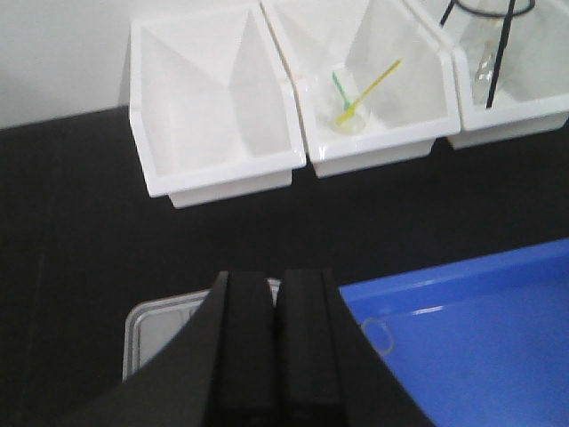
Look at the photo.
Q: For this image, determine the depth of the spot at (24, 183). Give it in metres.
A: From the lens, the spot at (24, 183) is about 0.529 meters away.
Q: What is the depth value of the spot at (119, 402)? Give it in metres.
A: The spot at (119, 402) is at a depth of 0.064 meters.
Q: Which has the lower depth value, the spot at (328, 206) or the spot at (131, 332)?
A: In the depth comparison of the spot at (328, 206) and the spot at (131, 332), the closer one is the spot at (131, 332).
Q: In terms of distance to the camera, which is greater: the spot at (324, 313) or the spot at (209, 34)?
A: Between the spot at (324, 313) and the spot at (209, 34), the object deeper in the scene is the spot at (209, 34).
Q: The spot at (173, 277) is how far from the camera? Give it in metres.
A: In camera coordinates, the spot at (173, 277) has a depth of 0.428 meters.
